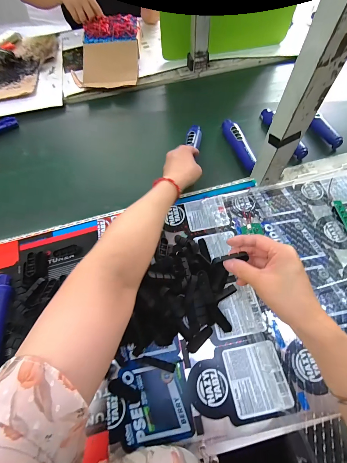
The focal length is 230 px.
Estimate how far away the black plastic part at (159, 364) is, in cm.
34.2
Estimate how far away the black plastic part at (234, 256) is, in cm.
31.5
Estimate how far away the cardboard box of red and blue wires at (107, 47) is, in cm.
70.4
